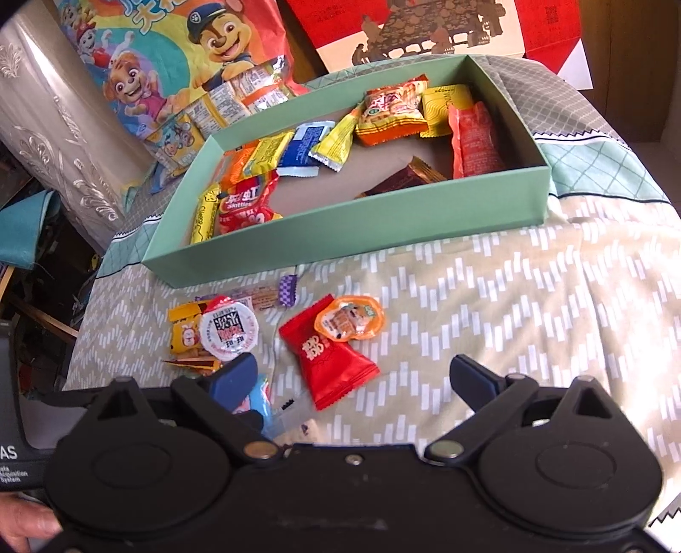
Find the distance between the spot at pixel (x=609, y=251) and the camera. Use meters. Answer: ~0.177 m
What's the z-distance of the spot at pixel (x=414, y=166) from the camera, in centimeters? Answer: ~27.5 cm
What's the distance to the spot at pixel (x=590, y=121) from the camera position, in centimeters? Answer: ~24.5 cm
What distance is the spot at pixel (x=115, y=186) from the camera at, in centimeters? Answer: ~56.6 cm
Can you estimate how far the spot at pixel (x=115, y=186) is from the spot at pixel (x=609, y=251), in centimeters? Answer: ~86.4 cm
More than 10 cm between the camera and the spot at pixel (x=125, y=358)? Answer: yes
